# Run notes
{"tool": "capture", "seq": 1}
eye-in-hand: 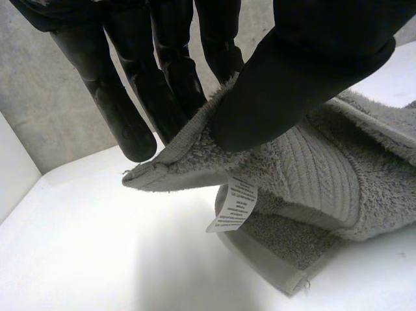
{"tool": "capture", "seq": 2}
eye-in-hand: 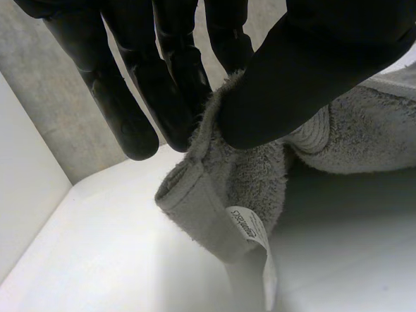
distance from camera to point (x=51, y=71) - 60.3 centimeters
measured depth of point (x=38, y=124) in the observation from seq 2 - 62.3 centimeters
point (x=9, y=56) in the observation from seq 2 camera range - 59.1 centimeters
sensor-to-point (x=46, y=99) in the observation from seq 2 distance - 61.4 centimeters
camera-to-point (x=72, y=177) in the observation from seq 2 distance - 65.1 centimeters
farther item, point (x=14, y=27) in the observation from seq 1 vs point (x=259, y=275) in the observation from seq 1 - Point (x=14, y=27) in the observation from seq 1
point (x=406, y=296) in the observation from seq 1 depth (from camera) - 17.1 centimeters
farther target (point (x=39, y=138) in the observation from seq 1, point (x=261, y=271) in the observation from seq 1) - Point (x=39, y=138) in the observation from seq 1
